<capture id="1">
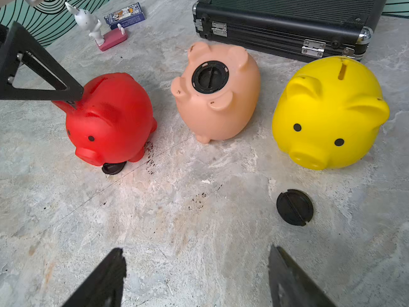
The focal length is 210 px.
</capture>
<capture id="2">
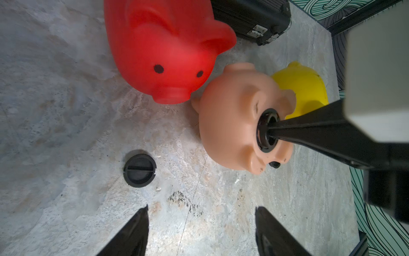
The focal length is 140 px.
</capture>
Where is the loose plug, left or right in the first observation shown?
Right.

